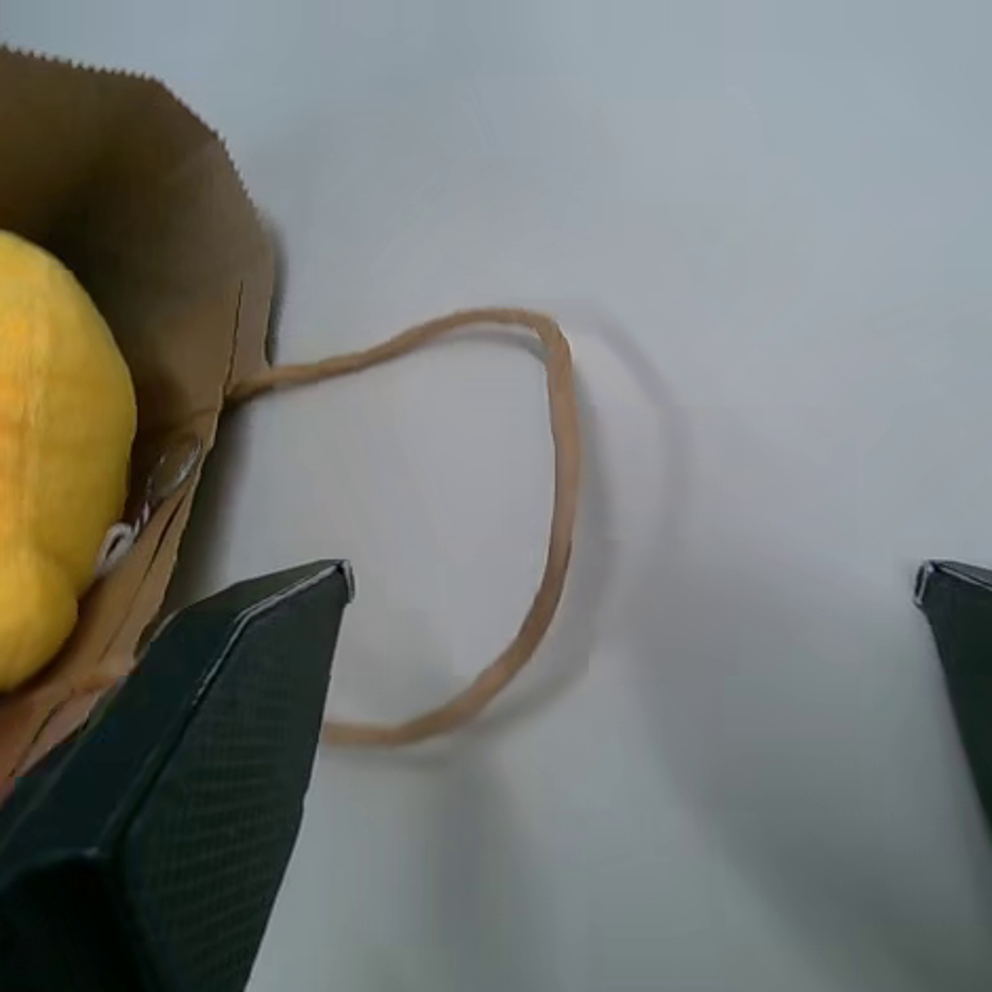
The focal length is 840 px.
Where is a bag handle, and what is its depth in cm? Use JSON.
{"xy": [450, 716], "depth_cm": 12.0}
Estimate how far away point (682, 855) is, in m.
0.103
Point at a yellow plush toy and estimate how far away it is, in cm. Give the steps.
Location: (24, 389)
Edge pixels: (25, 241), (25, 680)
Apparent size = 680 - 241 = 439 px
True size ≈ 8.6 cm
Depth = focal length * true size / apparent size = 840 * 8.6 / 439 = 16.5 cm
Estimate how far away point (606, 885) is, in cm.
10.6
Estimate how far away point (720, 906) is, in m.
0.099
